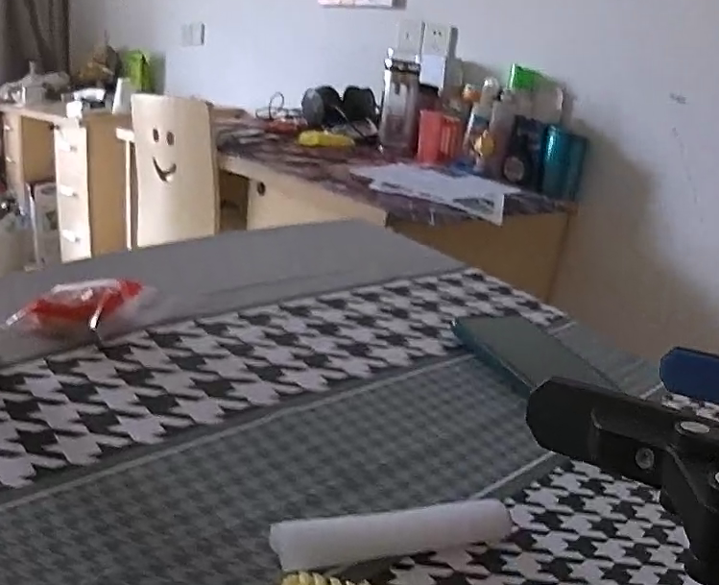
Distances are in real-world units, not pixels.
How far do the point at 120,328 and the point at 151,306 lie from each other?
0.04 m

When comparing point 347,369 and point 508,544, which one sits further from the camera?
point 347,369

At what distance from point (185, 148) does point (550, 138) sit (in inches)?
28.07

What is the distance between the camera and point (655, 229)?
107.1 centimetres

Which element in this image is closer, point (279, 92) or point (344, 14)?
point (344, 14)

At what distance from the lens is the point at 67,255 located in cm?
195.7

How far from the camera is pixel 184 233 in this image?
3.943 feet

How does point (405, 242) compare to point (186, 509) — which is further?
point (405, 242)

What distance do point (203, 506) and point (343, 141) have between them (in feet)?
3.58

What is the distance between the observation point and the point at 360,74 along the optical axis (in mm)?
1565

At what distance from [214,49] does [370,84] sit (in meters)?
0.82

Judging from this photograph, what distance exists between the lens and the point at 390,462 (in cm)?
29.1

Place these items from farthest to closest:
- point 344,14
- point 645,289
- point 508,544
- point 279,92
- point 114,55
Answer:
1. point 114,55
2. point 279,92
3. point 344,14
4. point 645,289
5. point 508,544

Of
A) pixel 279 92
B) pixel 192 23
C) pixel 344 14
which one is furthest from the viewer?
pixel 192 23

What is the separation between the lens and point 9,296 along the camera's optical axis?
0.41 meters

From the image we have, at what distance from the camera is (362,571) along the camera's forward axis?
221mm

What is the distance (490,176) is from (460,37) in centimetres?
39.4

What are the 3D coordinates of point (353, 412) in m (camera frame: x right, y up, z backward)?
(-0.003, -0.067, -0.329)

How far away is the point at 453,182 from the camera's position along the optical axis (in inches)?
41.14

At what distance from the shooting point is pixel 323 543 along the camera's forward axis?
221mm

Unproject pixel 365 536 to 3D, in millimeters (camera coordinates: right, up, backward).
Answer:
(4, -99, -228)

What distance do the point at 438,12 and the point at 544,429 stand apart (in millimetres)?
1413

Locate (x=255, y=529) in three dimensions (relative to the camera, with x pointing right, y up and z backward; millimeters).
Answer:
(-43, -100, -233)
